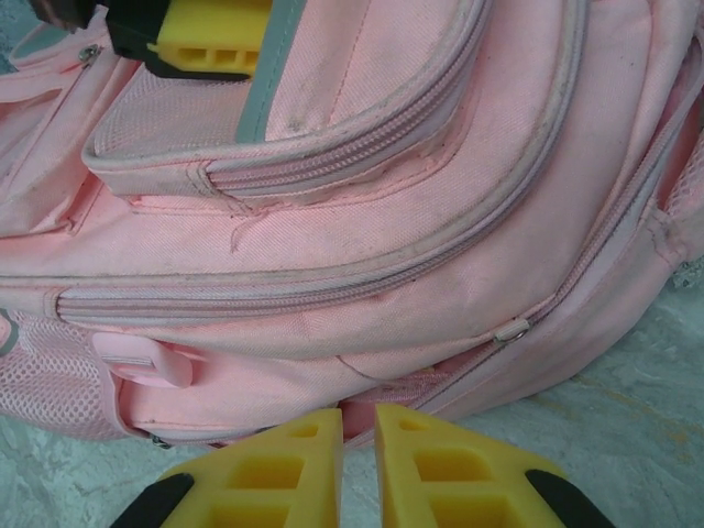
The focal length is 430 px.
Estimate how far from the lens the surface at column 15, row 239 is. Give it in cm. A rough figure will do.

19 cm

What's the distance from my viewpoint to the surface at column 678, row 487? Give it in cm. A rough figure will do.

16 cm

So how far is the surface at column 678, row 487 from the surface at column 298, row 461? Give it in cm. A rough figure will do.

16 cm

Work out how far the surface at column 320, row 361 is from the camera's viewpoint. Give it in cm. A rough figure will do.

16 cm

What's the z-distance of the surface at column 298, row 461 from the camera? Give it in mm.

69 mm

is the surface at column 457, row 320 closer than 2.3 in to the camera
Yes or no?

No

